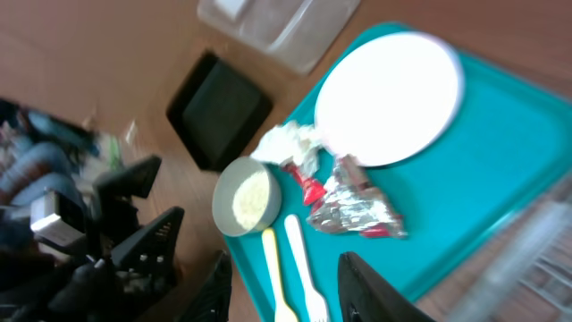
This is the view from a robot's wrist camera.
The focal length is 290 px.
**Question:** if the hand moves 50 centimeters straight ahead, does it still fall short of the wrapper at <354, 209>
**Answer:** No

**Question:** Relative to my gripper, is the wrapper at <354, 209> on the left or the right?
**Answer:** right

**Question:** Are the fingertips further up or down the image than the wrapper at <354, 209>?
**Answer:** Down

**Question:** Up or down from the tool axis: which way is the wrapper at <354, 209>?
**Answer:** Down

